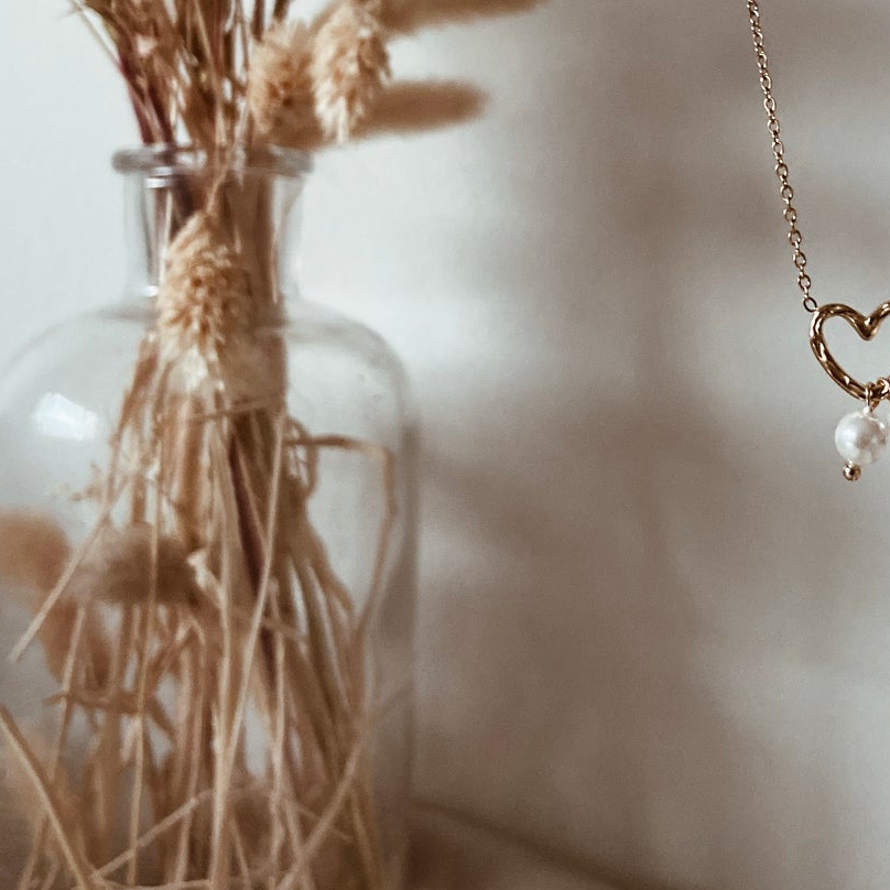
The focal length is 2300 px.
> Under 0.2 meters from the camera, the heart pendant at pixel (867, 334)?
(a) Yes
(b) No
b
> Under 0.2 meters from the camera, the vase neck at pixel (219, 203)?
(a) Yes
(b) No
b
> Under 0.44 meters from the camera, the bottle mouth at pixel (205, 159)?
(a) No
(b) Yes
b
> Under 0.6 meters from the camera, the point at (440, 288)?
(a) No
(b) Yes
b
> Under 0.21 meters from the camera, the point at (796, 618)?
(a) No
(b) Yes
a
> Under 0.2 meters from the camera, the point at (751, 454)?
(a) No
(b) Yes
a
